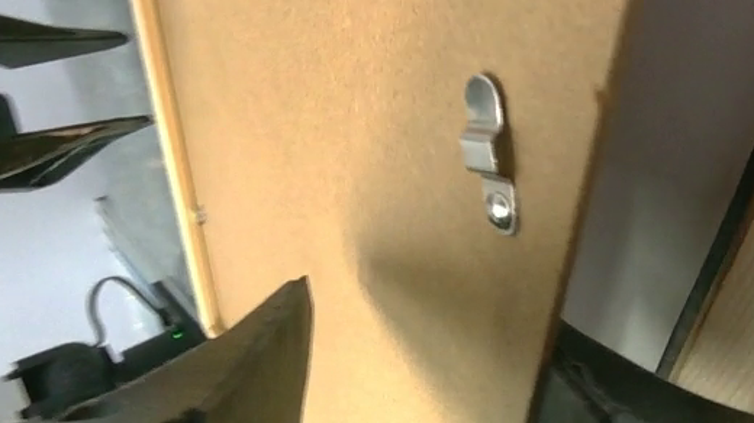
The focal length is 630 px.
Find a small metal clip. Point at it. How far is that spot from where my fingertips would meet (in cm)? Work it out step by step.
Where the fingertips would meet: pixel (401, 293), depth ≈ 15.0 cm
Small metal clip: pixel (482, 139), depth ≈ 10.0 cm
Forward = object depth − fingertip depth = 10.0 − 15.0 = -5.0 cm
Right of the fingertips ≈ 1.3 cm
Down from the fingertips ≈ -3.0 cm
Straight-line distance = √(forward² + right² + down²) = √((-5.0)² + 1.3² + (-3.0)²) = 6.0 cm
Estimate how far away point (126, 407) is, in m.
0.073
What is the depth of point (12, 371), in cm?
51.5
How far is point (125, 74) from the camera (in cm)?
47.3
